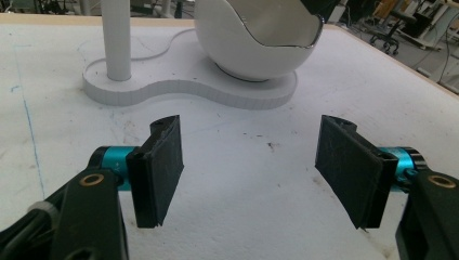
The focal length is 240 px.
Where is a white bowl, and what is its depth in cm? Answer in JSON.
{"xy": [266, 48], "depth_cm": 21.3}
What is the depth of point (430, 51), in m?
3.571
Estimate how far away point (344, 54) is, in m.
0.483
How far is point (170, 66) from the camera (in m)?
0.250
